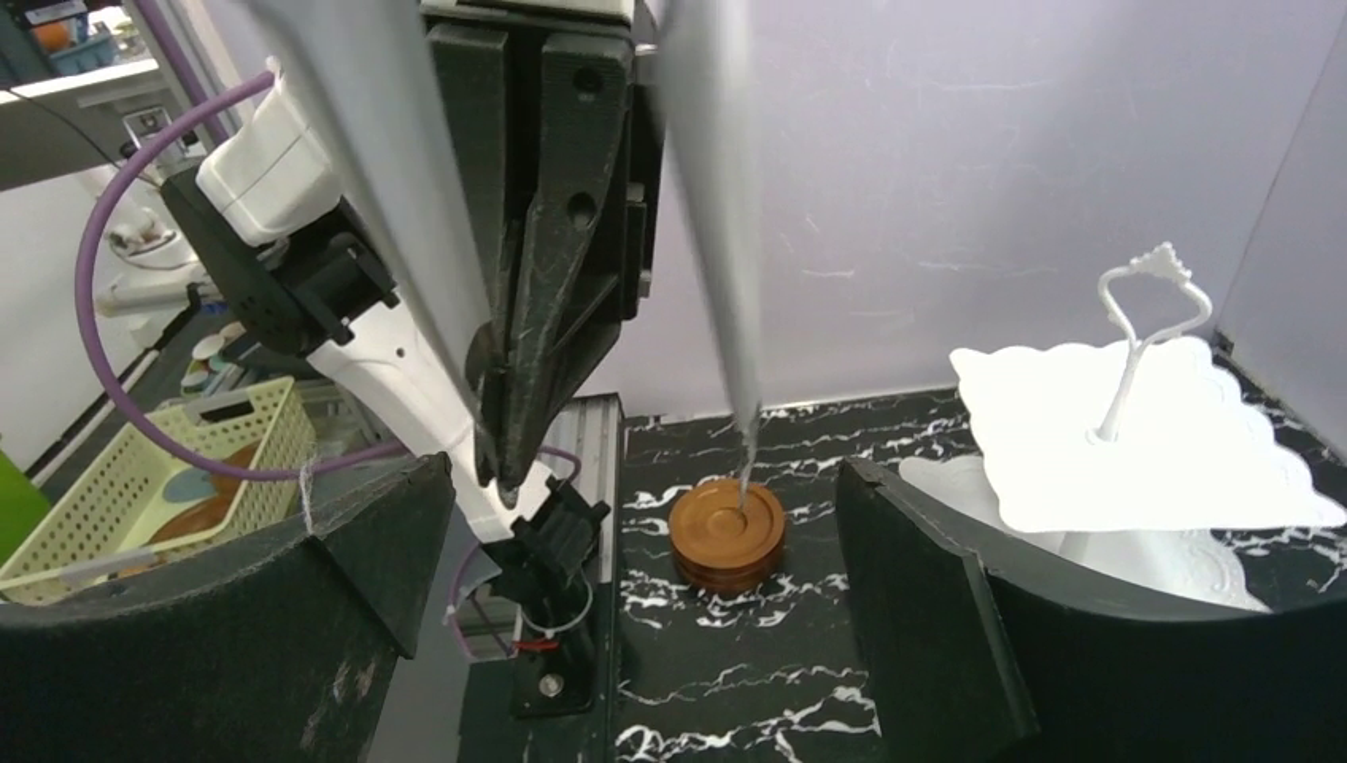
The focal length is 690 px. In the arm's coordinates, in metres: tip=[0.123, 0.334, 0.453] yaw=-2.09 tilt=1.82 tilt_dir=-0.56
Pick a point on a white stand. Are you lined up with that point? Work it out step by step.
White stand: pixel (1146, 429)
Going straight down, the gripper lands: below the picture
Error right in the picture ≈ 0.249 m
Error up in the picture ≈ 0.175 m
Picture right, in the arm's axes = (cos(yaw), sin(yaw)) = (cos(-2.09), sin(-2.09)) = (-0.496, -0.868)
Picture up, in the arm's axes = (-sin(yaw), cos(yaw)) = (0.868, -0.496)
Move = error right · picture right + error up · picture up = 0.249 · (-0.496, -0.868) + 0.175 · (0.868, -0.496) = (0.028, -0.303) m
Target = tip + move = (0.123, 0.334) + (0.028, -0.303) = (0.151, 0.031) m
Distance to move = √(0.028² + (-0.303)²) = 0.304 m
Lined up (within 0.02 m)? 0.304 ≥ 0.02, so no
